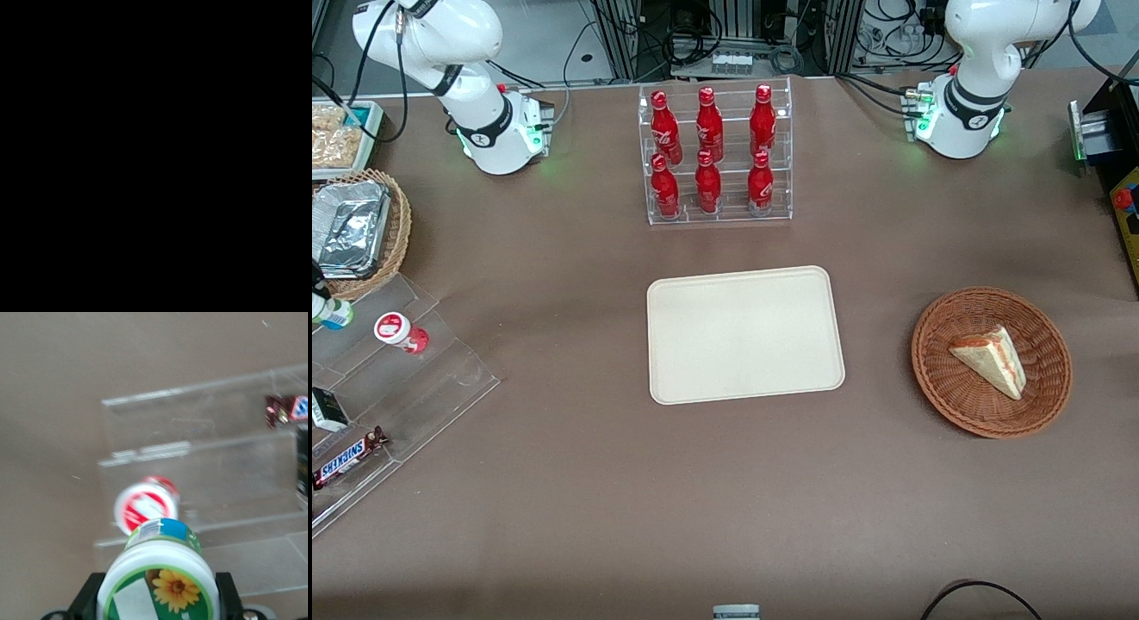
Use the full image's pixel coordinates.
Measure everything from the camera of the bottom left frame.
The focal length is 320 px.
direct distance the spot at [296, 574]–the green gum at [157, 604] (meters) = 0.236
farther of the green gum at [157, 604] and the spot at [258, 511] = spot at [258, 511]
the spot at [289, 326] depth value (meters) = 0.421
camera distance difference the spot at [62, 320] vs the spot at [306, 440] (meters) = 0.151
